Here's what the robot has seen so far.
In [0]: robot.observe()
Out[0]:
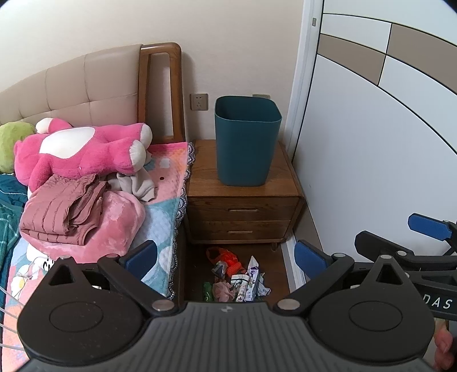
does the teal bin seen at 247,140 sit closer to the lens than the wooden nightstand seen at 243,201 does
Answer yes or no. yes
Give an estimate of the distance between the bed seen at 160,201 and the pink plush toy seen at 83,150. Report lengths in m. 0.353 m
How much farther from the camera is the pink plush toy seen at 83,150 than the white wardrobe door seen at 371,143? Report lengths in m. 0.158 m
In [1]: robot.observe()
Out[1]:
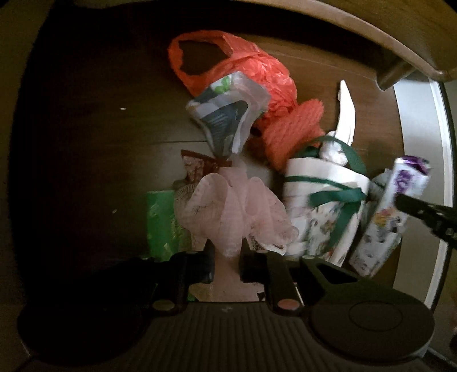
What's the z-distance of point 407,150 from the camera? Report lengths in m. 0.276 m
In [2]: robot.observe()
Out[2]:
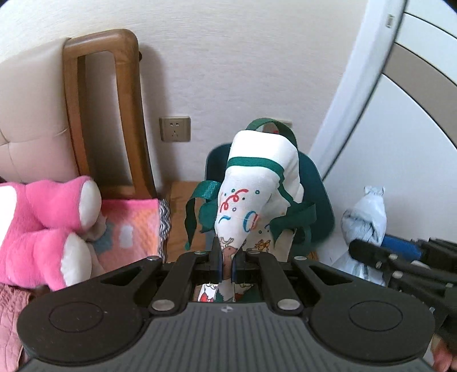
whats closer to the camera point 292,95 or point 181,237 point 292,95
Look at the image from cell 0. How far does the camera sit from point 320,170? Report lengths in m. 0.821 m
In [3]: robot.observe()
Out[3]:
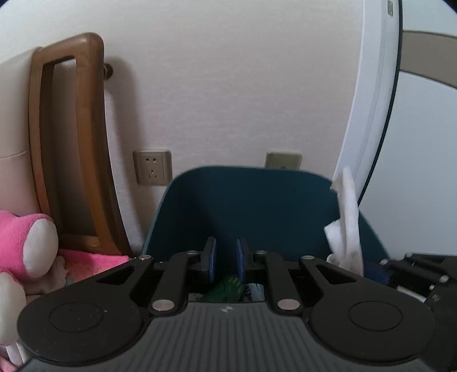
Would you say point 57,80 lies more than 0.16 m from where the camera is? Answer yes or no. yes
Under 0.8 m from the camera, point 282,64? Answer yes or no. yes
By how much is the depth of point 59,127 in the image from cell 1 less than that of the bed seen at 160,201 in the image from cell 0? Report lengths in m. 0.539 m
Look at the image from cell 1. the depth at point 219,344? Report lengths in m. 0.044 m
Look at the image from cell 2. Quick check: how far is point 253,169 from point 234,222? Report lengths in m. 0.032 m
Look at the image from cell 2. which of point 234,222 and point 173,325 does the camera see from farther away point 234,222
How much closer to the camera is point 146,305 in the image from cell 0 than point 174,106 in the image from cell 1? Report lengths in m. 0.184 m
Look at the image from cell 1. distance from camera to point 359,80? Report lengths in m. 0.260 m
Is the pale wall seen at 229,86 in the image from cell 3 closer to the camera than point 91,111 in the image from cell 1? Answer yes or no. no
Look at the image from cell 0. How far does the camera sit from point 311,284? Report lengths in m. 0.069 m
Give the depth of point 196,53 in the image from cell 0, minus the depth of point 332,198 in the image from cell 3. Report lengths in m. 0.518 m
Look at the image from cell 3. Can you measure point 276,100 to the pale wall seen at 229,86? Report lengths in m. 0.098 m
